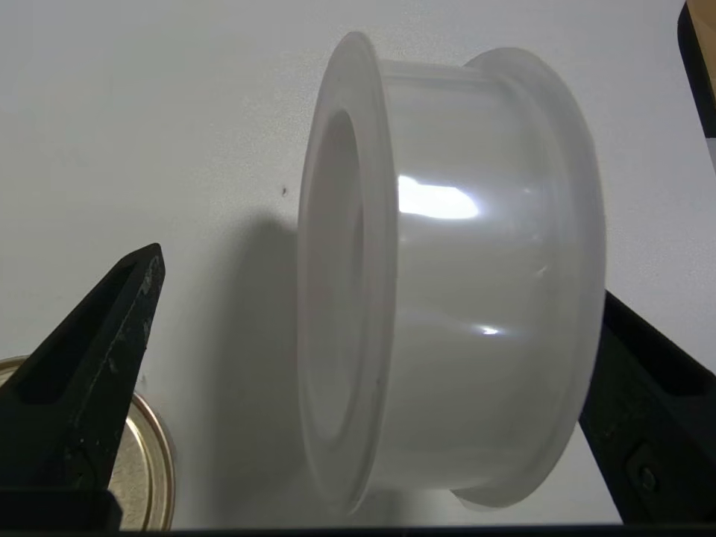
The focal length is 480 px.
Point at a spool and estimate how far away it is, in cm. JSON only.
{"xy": [450, 272], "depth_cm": 7.4}
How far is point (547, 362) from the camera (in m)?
0.08
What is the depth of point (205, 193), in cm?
17.7
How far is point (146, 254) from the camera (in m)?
0.12
